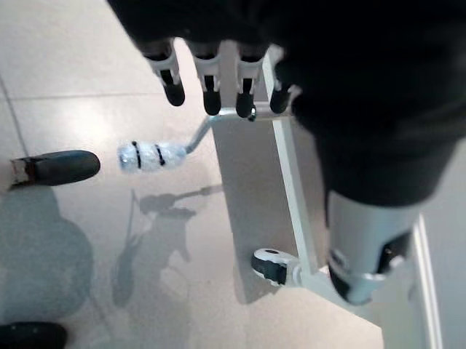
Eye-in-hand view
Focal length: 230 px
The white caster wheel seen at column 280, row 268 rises 14.9cm from the floor.
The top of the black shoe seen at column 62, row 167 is 6.2cm above the floor.
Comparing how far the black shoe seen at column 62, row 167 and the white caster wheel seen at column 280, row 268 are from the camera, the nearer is the black shoe.
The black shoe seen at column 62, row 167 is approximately 6.5cm in width.
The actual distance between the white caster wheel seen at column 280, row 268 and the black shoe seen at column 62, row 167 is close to 53.2cm.
